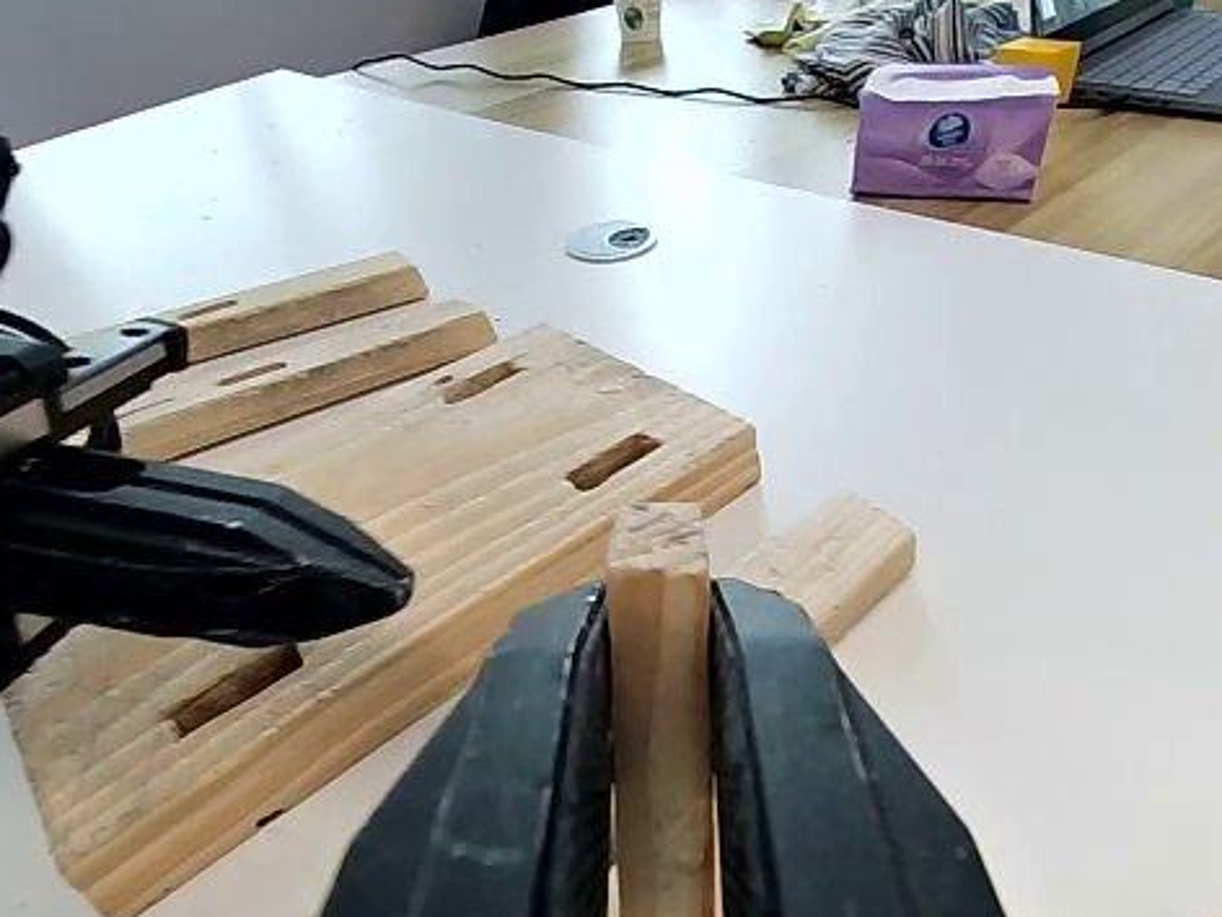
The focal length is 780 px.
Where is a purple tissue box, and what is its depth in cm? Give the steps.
Position in the image: (956, 133)
Edge pixels: (859, 127), (1046, 133)
Span in the image = sqrt((1046 - 859)**2 + (133 - 127)**2) = 187 px
Physical span ~ 11.5 cm
Depth = focal length * physical span / span in the image = 780 * 11.5 / 187 = 48.0 cm
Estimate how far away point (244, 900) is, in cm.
20.3
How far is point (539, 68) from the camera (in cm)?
94.2
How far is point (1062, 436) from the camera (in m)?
0.313
